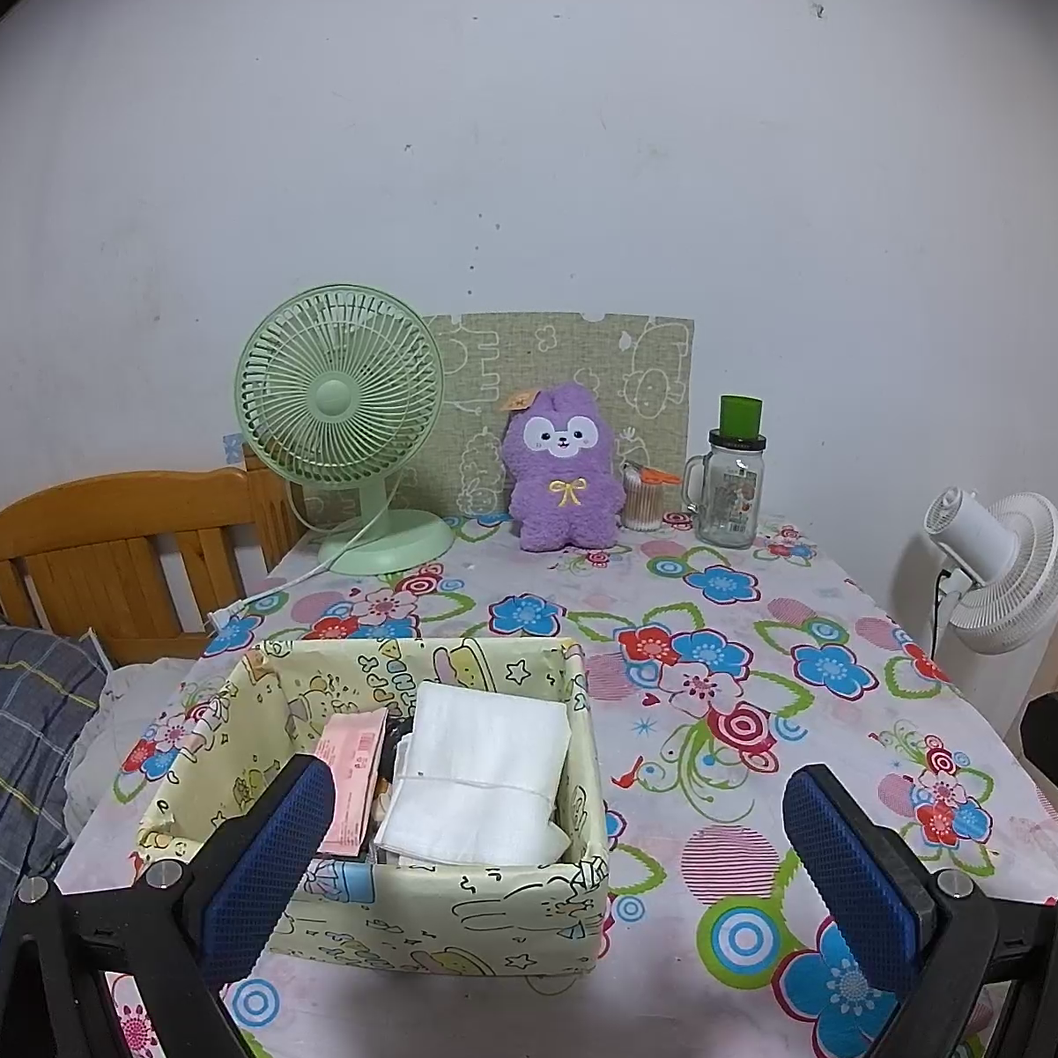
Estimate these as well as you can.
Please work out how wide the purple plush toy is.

It's about 4.9 in across.

